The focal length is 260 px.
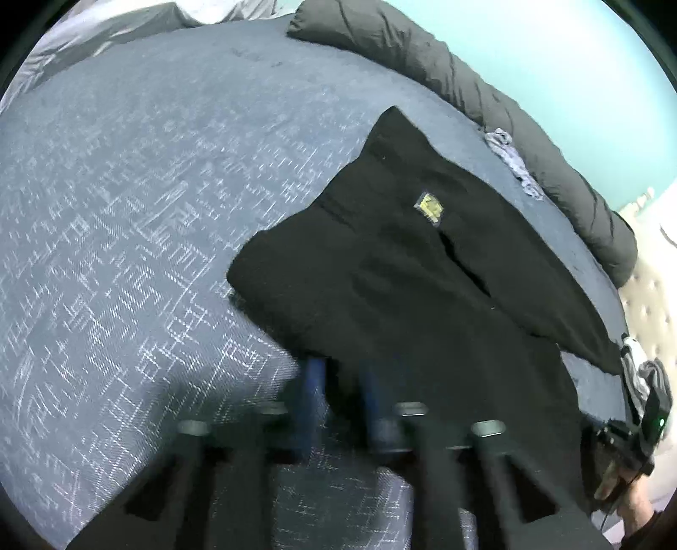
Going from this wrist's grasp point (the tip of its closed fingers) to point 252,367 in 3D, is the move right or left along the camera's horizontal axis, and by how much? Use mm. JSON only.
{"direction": "left", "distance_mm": 44}

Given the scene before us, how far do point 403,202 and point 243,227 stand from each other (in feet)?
0.41

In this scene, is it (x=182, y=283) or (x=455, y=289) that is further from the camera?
(x=455, y=289)

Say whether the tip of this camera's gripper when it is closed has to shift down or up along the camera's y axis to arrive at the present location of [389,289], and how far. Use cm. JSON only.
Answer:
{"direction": "up", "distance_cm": 3.4}

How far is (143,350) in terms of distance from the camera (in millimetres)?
100

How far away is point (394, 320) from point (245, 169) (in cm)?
15.8

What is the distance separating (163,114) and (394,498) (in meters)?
0.37

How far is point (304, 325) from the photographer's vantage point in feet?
0.42

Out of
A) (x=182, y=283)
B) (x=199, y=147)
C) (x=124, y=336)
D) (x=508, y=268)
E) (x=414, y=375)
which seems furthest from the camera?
(x=508, y=268)

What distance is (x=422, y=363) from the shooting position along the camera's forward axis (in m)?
0.15

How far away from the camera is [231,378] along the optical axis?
0.12 m

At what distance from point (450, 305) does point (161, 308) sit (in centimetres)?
18.9

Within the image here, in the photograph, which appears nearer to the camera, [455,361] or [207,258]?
[207,258]

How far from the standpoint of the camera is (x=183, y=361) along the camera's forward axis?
4.27 inches

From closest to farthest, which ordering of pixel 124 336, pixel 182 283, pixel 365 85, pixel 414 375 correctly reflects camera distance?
pixel 124 336 → pixel 182 283 → pixel 414 375 → pixel 365 85

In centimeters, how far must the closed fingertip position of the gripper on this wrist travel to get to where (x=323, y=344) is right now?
1.1

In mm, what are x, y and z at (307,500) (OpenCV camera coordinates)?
(-16, 110, 100)

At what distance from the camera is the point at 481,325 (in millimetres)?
190

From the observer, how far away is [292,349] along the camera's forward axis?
0.14 meters

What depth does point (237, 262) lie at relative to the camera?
5.10 inches

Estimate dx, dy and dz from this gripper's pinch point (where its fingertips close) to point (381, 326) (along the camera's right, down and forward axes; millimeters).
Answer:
(26, -12, 22)

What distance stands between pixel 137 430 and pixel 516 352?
29.1 cm

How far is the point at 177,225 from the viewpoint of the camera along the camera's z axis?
0.14 m

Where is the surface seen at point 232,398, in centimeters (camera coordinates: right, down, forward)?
(-5.2, 5.5, 11.2)

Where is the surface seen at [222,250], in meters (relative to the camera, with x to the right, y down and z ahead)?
(-0.071, -0.022, 0.145)

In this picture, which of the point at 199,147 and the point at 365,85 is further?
the point at 365,85

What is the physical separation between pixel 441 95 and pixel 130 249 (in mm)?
875
